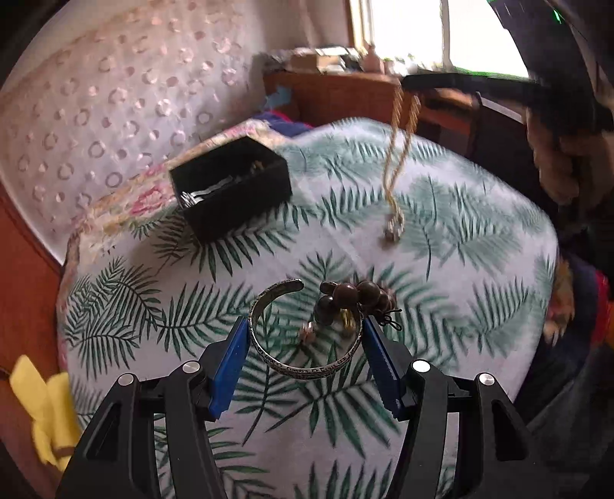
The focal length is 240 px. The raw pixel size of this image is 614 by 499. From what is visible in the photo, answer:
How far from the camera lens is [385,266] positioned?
0.703 ft

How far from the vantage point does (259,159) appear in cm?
30.4

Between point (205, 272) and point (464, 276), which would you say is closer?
point (464, 276)

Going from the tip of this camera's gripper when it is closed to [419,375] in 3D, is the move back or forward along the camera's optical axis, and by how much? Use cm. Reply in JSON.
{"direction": "back", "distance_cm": 6.2}

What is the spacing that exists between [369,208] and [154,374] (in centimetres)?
28.7

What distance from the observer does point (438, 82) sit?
0.11 m

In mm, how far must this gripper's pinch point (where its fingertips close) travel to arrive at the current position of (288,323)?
63

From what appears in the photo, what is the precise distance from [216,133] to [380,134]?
191.0cm

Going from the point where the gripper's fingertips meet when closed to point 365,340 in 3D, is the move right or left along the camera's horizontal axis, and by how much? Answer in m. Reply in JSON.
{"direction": "right", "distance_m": 0.030}

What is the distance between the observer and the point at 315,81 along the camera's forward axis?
54.30 inches

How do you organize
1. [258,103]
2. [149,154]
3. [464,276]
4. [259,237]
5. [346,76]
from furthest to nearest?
[258,103], [149,154], [346,76], [259,237], [464,276]

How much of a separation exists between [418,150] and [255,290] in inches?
14.10

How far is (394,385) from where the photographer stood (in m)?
0.07

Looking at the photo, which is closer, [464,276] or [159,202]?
[464,276]

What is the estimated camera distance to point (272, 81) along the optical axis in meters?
1.67

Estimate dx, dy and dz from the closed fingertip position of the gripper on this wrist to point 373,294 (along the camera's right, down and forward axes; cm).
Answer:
(4.0, -1.5, 0.5)

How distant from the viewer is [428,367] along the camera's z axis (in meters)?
0.07

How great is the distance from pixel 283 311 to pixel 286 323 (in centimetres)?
1.2

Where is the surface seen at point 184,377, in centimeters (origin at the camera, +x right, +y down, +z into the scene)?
(-4.1, 4.0, 6.5)

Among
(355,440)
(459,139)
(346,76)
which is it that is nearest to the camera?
(355,440)

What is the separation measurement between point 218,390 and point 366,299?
0.318 feet

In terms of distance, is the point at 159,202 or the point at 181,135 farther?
the point at 181,135

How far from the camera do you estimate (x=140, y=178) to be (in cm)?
103.9

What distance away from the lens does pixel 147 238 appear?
281 millimetres

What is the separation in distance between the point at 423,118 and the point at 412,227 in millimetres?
1230

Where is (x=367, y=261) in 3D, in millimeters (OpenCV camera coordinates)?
(58, 0, 220)

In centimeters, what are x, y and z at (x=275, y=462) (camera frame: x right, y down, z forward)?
(-2.2, 14.3, 12.1)
